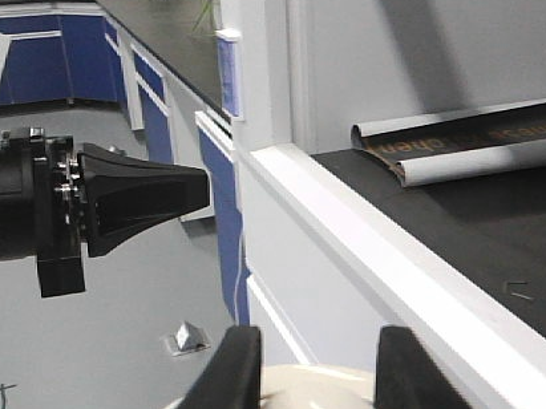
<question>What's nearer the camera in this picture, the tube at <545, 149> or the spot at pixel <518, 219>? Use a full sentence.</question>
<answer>Measured from the camera, the closer of the tube at <545, 149> and the spot at pixel <518, 219> is the spot at pixel <518, 219>.</answer>
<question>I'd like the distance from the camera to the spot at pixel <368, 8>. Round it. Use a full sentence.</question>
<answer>Relative to the camera, the spot at pixel <368, 8> sits at a depth of 88 cm.</answer>
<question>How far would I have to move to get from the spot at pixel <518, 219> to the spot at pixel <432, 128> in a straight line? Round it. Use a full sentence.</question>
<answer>The estimated distance from the spot at pixel <432, 128> to the spot at pixel <518, 219> is 26 cm.</answer>
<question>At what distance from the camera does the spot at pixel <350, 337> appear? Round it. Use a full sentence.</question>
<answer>Along the camera's viewing axis, the spot at pixel <350, 337> is 66 cm out.</answer>
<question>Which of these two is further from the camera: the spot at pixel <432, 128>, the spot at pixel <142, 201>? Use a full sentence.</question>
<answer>Given the spot at pixel <432, 128> and the spot at pixel <142, 201>, the farther one from the lens is the spot at pixel <432, 128>.</answer>
